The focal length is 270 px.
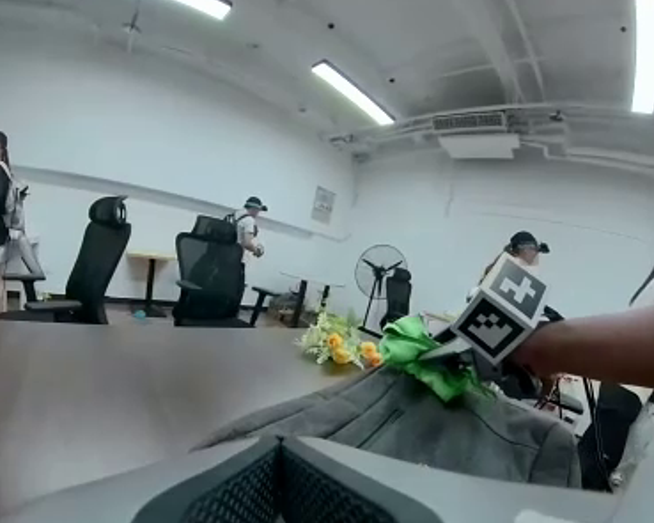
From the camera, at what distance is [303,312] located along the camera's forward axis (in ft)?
13.88

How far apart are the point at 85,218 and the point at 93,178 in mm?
460

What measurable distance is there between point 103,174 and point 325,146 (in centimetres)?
322.7

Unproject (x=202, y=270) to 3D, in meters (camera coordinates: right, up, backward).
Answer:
(-0.831, -0.042, -1.680)

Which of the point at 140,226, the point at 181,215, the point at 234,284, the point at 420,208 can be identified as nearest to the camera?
the point at 234,284

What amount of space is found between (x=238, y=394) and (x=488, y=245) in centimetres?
374.3

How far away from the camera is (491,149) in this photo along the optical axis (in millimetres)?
3063

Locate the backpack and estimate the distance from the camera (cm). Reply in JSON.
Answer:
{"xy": [449, 422], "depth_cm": 30.2}

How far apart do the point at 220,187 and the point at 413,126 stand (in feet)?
8.62

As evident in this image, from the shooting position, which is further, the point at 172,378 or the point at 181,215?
the point at 181,215

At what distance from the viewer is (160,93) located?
2535 mm

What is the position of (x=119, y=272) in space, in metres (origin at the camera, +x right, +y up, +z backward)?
(-2.331, -0.042, -2.484)

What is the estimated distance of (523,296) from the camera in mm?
243

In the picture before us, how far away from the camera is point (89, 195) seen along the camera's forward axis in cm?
222.5

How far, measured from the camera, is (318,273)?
462.7 centimetres

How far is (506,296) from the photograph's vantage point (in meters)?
0.24

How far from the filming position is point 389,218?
14.452 ft
